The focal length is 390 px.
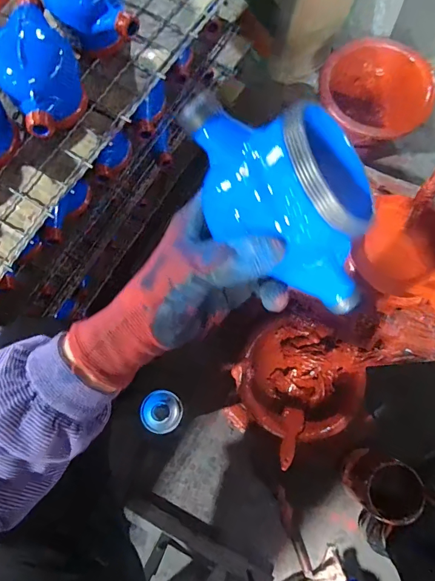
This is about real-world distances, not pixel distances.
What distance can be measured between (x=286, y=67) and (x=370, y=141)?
30.8 centimetres

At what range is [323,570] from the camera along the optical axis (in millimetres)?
681

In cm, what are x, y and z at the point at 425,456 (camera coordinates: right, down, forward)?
(38.7, 30.9, 72.0)

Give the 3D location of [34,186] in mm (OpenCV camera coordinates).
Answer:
(-206, -117, 435)

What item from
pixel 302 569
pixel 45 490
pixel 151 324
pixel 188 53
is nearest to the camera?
pixel 151 324

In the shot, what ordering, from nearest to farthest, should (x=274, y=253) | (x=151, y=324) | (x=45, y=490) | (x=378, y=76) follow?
1. (x=274, y=253)
2. (x=151, y=324)
3. (x=45, y=490)
4. (x=378, y=76)

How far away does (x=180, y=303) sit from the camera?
0.224m

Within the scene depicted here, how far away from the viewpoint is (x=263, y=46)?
0.836 metres

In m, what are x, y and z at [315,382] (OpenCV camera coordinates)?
(0.181, 0.169, 0.711)

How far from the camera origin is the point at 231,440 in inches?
28.96

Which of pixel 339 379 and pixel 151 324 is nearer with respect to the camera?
pixel 151 324

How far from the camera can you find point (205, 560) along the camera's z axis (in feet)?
2.296

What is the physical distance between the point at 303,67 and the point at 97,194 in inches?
25.87

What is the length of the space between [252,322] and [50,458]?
1.799ft

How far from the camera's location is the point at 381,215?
1.747ft

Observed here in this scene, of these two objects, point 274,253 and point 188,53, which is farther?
point 188,53

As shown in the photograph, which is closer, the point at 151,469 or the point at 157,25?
the point at 157,25

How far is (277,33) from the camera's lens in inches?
31.00

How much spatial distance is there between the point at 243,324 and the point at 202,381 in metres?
0.140

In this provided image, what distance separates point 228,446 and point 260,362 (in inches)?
6.65

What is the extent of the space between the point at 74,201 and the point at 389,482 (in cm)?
64.9

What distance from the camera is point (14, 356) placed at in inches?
10.43

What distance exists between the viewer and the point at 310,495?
2.339 feet
